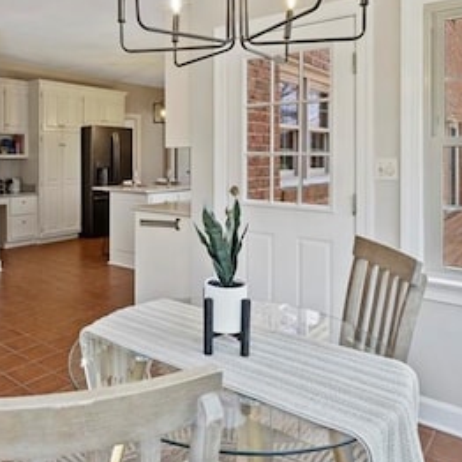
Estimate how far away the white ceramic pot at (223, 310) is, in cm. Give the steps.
Edge pixels: (215, 278), (215, 334)
Physical size: about 15.6 cm
Size in pixels = 334 - 278 = 56 px
Focal length: about 500 px
Depth = focal length * physical size / size in pixels = 500 * 15.6 / 56 = 139.3 cm
